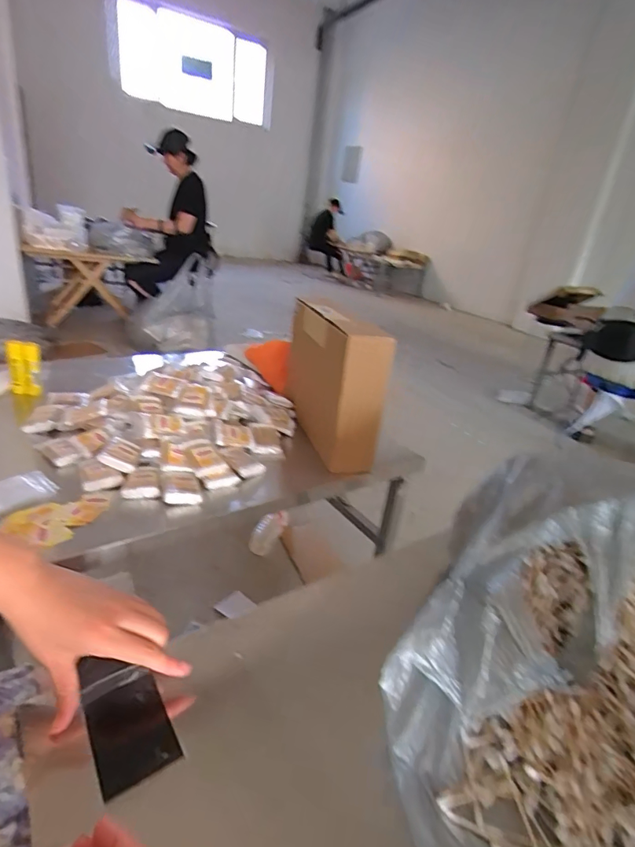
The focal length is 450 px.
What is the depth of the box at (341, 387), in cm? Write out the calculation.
Edges: (355, 319), (326, 469)
Actual span ≈ 31.7 cm
Span in pixels = √((355 - 326)² + (469 - 319)²) = 153 px
Distance from the camera = focal length × actual span / span in pixels = 450 × 31.7 / 153 = 93.2 cm
